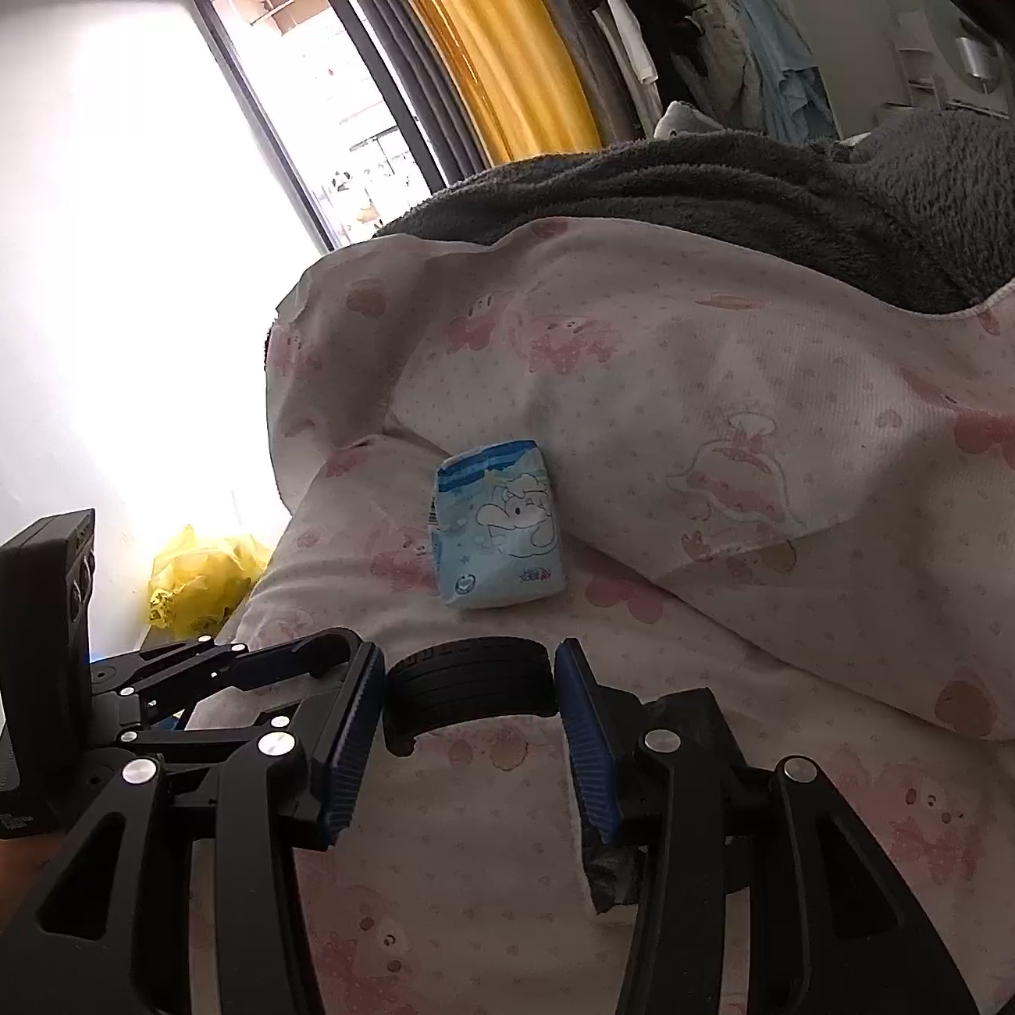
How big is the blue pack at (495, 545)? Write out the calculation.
Actual span ≈ 7.6 cm
Edge pixels: (477, 449), (507, 604)
Apparent span = √((507 - 477)² + (604 - 449)²) = 158 px
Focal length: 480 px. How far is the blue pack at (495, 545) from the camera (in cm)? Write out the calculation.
Depth = focal length · actual span / apparent span = 480 · 7.6 / 158 = 23.1 cm
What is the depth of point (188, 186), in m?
1.179
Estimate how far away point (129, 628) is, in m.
0.950
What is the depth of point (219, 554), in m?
1.005
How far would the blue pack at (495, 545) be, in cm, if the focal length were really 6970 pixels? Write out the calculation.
Depth = focal length · actual span / apparent span = 6970 · 7.6 / 158 = 335.3 cm
